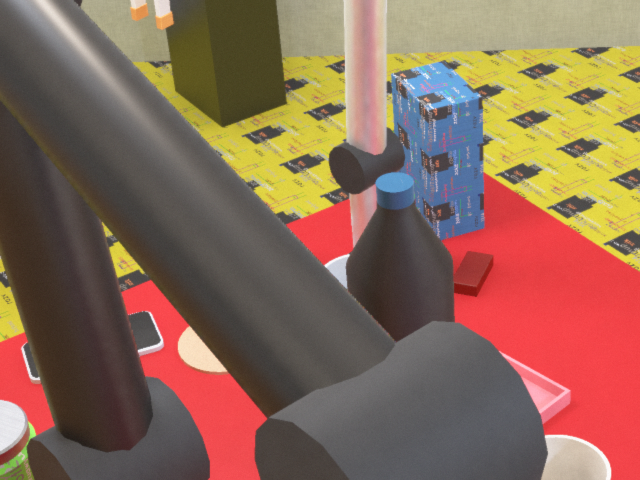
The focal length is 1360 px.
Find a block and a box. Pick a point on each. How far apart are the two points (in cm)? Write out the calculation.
Block: pixel (472, 273), depth ~ 146.7 cm
Box: pixel (441, 146), depth ~ 148.3 cm
Offset in the image plane ~ 14.2 cm
Depth offset = 148.3 - 146.7 = 1.6 cm
Straight-line distance = sqrt(offset in the image plane**2 + depth offset**2) = sqrt(14.2**2 + 1.6**2) = 14.3 cm
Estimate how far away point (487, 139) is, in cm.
358.2
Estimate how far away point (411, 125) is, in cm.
151.2
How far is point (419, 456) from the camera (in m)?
0.61
